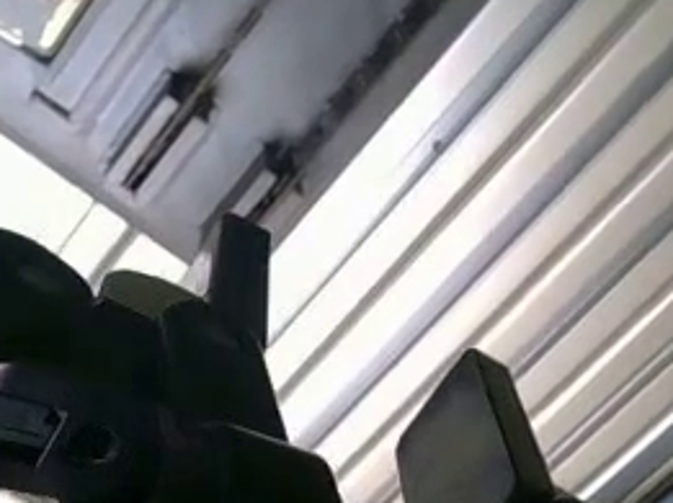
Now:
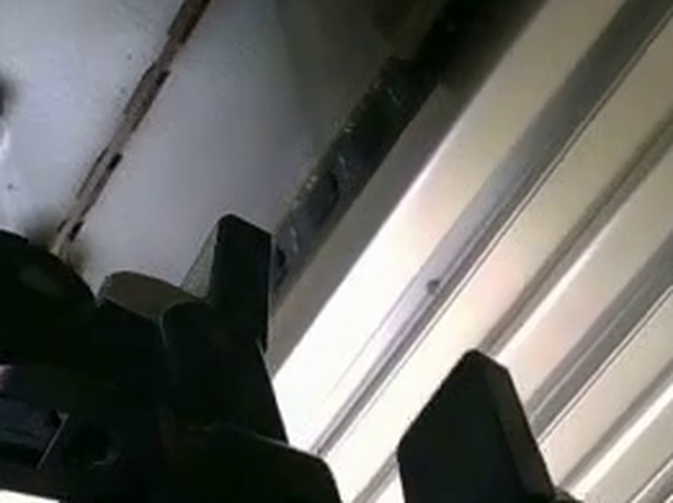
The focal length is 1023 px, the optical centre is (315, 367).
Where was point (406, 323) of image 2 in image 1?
[417, 168]
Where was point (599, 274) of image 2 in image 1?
[547, 144]
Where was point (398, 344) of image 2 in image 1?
[411, 178]
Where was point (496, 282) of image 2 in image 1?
[480, 141]
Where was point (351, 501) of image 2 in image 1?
[365, 292]
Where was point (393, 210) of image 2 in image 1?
[419, 82]
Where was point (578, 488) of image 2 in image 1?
[520, 302]
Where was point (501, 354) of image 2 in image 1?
[478, 194]
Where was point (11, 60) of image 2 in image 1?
out of view
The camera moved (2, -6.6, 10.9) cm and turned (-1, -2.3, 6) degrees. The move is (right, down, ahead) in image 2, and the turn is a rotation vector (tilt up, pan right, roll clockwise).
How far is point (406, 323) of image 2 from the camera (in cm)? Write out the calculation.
Match in image 1: (417, 168)
Lens distortion: small
Corrected for the turn = (417, 168) rotated by (1, 2.3, -6) degrees = (437, 137)
Shift in y = 137 − 323 = -186 px
Pixels from centre = 137 − 367 = -230 px
Depth = (focal length × move down − pixels from centre × move ahead) ÷ shift = (1023 × (-6.6) − (-230) × 10.9) ÷ (-186) = (-6751.8 − (-2507)) ÷ (-186) = -4244.8 ÷ (-186) = 22.8 cm
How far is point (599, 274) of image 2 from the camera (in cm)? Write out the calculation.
Match in image 1: (547, 144)
Lens distortion: small
Corrected for the turn = (547, 144) rotated by (1, 2.3, -6) degrees = (566, 97)
Shift in y = 97 − 274 = -177 px
Pixels from centre = 97 − 367 = -270 px
Depth = (focal length × move down − pixels from centre × move ahead) ÷ shift = (1023 × (-6.6) − (-270) × 10.9) ÷ (-177) = (-6751.8 − (-2943)) ÷ (-177) = -3808.8 ÷ (-177) = 21.5 cm
